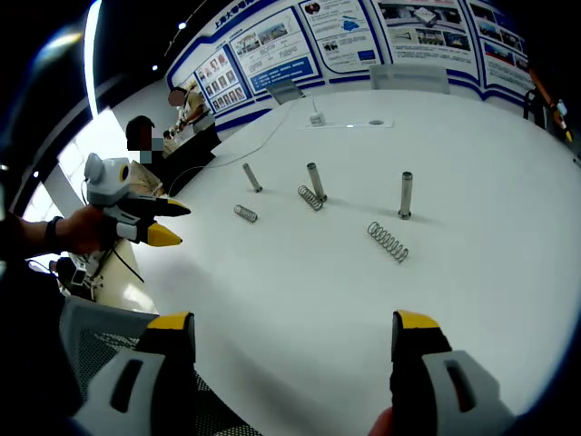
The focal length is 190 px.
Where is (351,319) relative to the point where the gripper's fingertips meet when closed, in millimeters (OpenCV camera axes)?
(46, 20, 21)

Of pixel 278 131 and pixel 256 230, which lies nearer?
pixel 256 230

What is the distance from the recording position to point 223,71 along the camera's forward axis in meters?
2.177

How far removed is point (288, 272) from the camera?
204 mm

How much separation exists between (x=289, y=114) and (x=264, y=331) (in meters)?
0.817

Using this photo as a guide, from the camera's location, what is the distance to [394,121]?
39.6cm

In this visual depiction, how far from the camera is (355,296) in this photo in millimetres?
160

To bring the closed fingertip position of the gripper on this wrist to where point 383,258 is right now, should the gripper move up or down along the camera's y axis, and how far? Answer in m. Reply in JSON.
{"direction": "up", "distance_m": 0.028}

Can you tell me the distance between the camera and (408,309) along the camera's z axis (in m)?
0.132

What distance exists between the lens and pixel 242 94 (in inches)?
95.64

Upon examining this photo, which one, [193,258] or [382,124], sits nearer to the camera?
[193,258]

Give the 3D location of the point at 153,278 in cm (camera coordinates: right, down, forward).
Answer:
(-26.5, 10.1, 27.9)

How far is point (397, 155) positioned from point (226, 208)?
0.328m

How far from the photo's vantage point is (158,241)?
0.192m

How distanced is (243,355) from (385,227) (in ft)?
0.664

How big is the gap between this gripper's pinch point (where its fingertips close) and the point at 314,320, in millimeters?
42

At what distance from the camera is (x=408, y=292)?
14.2cm

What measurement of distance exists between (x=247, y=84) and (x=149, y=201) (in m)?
2.939

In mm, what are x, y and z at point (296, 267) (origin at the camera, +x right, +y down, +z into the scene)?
(2, 46, 205)

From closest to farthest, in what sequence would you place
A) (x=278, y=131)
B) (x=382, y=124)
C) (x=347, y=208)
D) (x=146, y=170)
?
(x=347, y=208)
(x=382, y=124)
(x=278, y=131)
(x=146, y=170)

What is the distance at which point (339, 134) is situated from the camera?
41.4 cm

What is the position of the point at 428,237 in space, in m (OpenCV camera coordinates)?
(0.145, 0.013, 0.169)

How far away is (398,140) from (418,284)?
0.308 metres

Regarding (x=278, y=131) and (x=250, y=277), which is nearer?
(x=250, y=277)

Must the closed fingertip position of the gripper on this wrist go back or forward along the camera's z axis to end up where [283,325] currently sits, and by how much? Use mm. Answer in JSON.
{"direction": "forward", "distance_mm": 37}

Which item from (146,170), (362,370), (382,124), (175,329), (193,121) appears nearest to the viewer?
(175,329)

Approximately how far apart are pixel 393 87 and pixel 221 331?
44.96 inches
